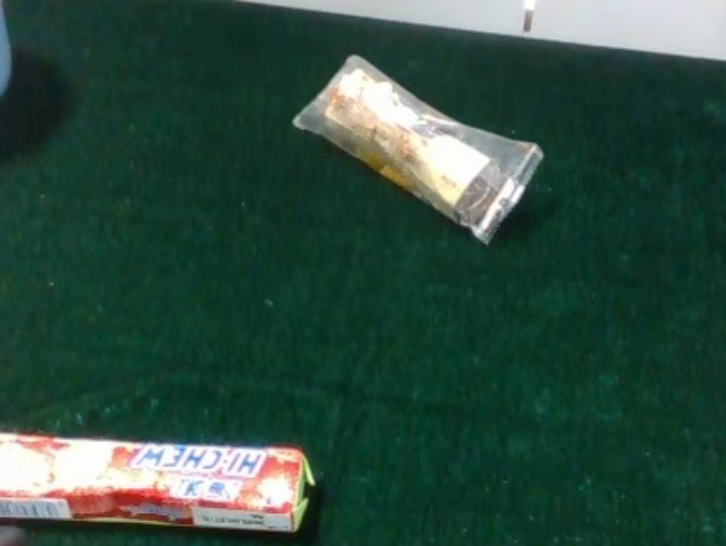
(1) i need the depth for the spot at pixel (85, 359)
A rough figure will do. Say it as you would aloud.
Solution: nineteen inches
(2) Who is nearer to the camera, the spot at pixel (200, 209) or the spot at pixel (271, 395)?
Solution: the spot at pixel (271, 395)
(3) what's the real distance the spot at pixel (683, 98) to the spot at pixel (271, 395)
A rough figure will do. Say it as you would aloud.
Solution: twelve inches
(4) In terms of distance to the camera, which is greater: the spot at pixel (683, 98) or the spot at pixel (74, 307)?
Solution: the spot at pixel (683, 98)
